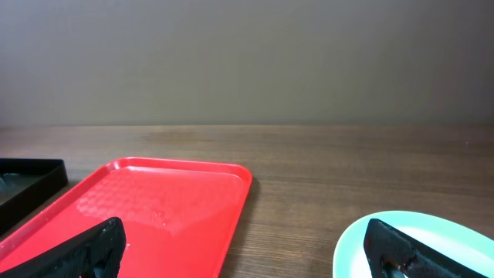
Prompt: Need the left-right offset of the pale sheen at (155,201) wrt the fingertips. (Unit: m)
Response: The lateral move that lines the hand up with the pale sheen at (155,201) is 0.143 meters left.

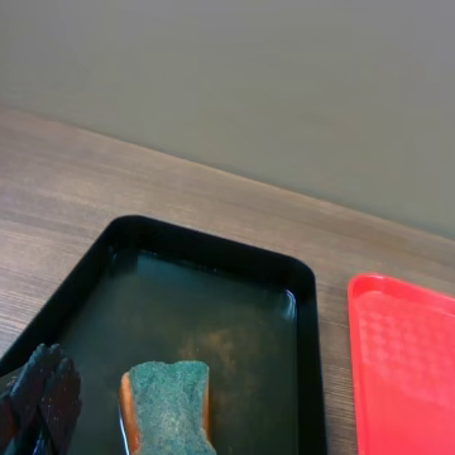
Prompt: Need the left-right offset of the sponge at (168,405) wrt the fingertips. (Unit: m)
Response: The lateral move that lines the hand up with the sponge at (168,405) is 0.065 meters left.

